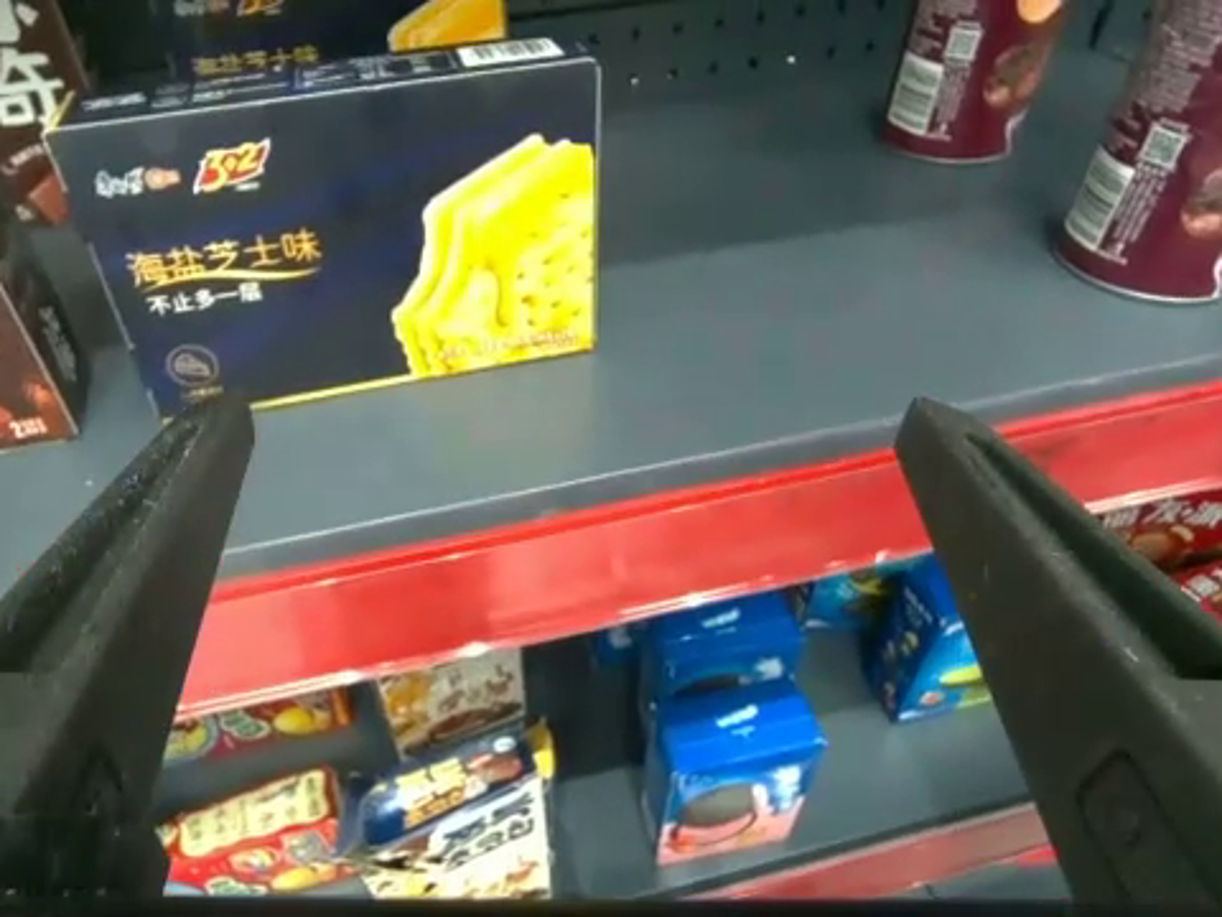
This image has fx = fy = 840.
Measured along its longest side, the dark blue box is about 155 mm.
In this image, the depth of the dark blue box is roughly 263 mm.
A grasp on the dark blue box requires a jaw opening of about 103 mm.
